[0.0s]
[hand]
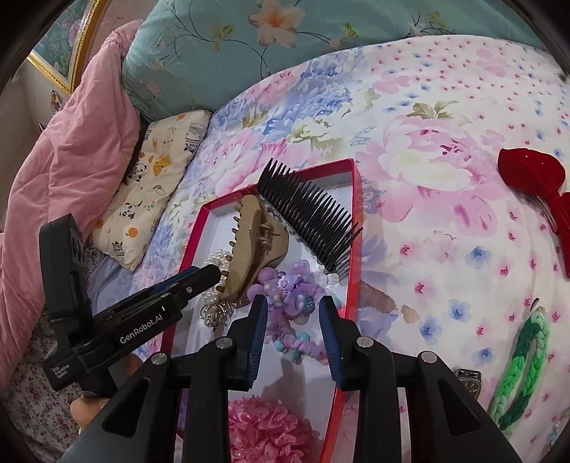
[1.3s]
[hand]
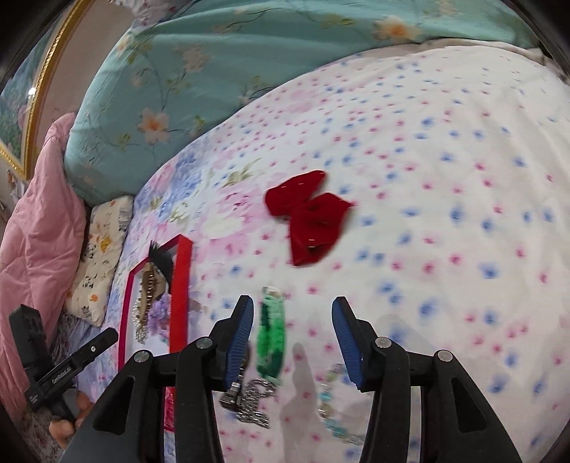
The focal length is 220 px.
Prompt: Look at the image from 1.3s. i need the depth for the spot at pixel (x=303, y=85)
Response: The camera is 13.2 in from the spot at pixel (x=303, y=85).

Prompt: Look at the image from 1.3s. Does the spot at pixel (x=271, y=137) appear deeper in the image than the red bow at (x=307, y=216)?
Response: yes

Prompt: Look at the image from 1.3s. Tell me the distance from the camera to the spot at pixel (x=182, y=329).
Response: I'd say 9.7 in.

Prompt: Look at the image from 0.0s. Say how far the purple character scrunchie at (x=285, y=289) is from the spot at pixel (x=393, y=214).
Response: It comes to 4.0 in.

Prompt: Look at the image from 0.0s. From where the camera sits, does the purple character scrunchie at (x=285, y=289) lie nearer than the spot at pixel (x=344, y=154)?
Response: yes

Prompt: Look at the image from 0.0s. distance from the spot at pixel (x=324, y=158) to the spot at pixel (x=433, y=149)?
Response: roughly 4.6 in

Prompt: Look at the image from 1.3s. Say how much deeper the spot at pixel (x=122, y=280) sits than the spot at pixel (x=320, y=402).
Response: 12.6 in more distance.

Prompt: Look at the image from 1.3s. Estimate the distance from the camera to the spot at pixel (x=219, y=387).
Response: Depth: 2.5 in.

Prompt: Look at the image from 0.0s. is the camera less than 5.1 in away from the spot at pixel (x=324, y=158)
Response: no

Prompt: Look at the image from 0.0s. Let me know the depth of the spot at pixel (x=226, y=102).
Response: Depth: 17.2 in.

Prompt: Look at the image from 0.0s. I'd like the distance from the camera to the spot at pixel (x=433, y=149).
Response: It's about 6.3 in away.

